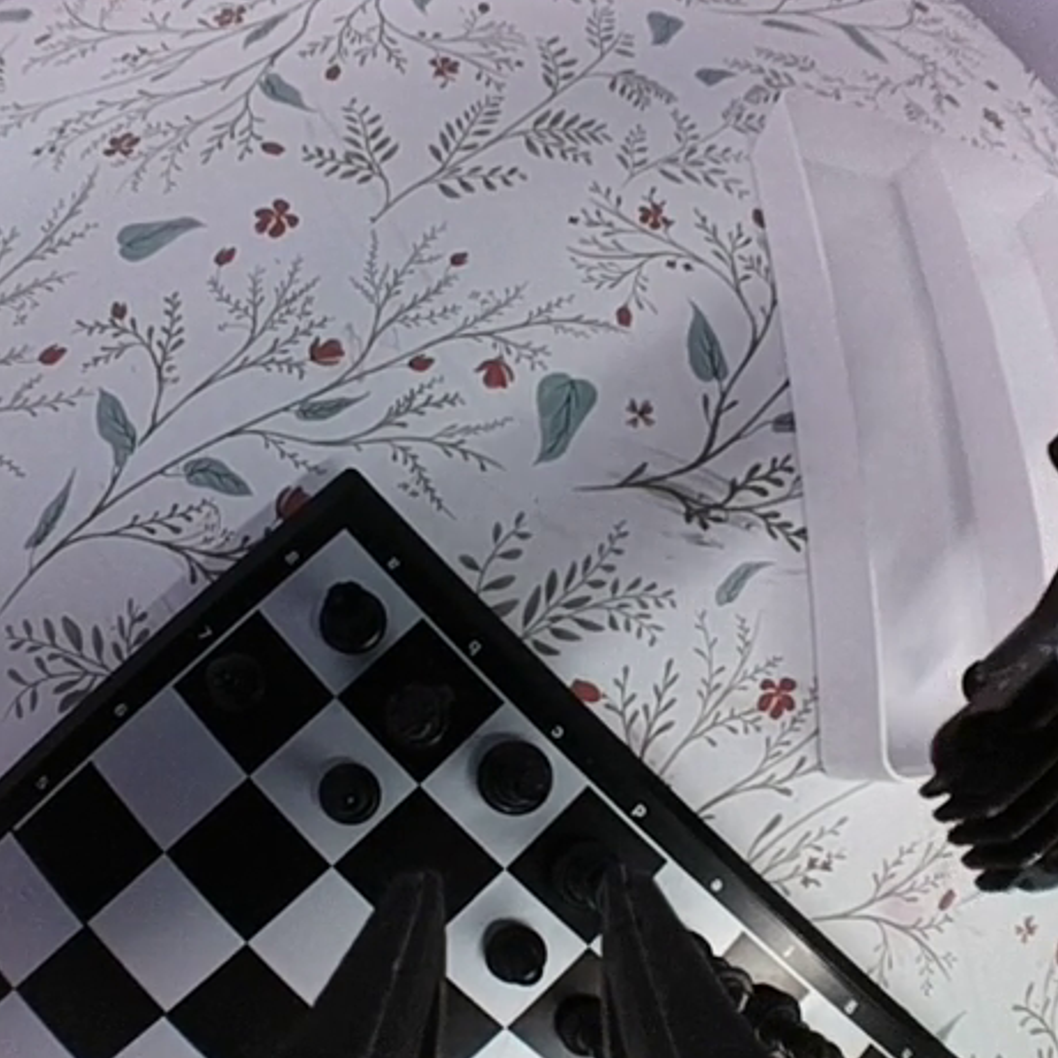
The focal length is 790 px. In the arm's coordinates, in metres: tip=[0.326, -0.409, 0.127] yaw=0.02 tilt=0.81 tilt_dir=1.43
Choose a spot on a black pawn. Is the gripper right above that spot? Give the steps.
Black pawn: pixel (516, 776)
Spot straight below the gripper: (456, 843)
Error right in the picture ≈ 0.014 m
Error up in the picture ≈ 0.018 m
Picture right, in the arm's axes = (cos(yaw), sin(yaw)) = (cos(0.02), sin(0.02)) = (1.000, 0.020)
Picture up, in the arm's axes = (-sin(yaw), cos(yaw)) = (-0.020, 1.000)
Move = error right × picture right + error up × picture up = 0.014 × (1.000, 0.020) + 0.018 × (-0.020, 1.000) = (0.014, 0.018) m
Goal = tip + move = (0.326, -0.409) + (0.014, 0.018) = (0.340, -0.391) m
Length of the move = √(0.014² + 0.018²) = 0.023 m
Lined up (within 0.02 m)? 0.023 ≥ 0.02, so no
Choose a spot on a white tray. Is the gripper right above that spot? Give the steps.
White tray: pixel (951, 277)
Spot straight below the gripper: (456, 843)
Error right in the picture ≈ 0.208 m
Error up in the picture ≈ 0.214 m
Picture right, in the arm's axes = (cos(yaw), sin(yaw)) = (cos(0.02), sin(0.02)) = (1.000, 0.020)
Picture up, in the arm's axes = (-sin(yaw), cos(yaw)) = (-0.020, 1.000)
Move = error right × picture right + error up × picture up = 0.208 × (1.000, 0.020) + 0.214 × (-0.020, 1.000) = (0.204, 0.218) m
Goal = tip + move = (0.326, -0.409) + (0.204, 0.218) = (0.530, -0.191) m
Length of the move = √(0.204² + 0.218²) = 0.299 m
Lined up (within 0.02 m)? 0.299 ≥ 0.02, so no
